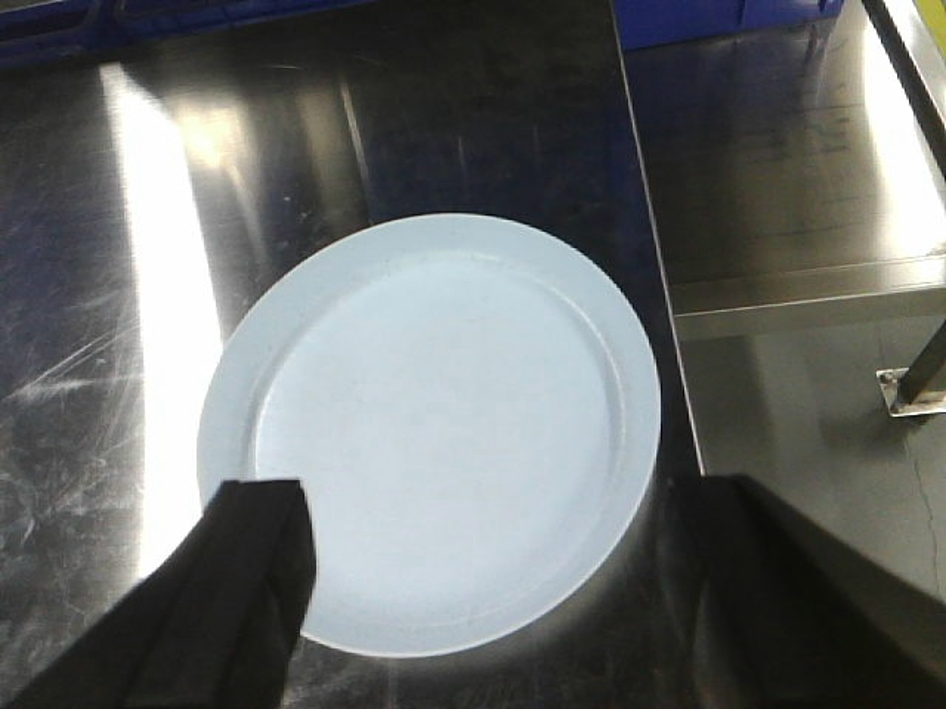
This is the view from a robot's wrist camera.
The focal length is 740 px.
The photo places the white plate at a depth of 297 millimeters.
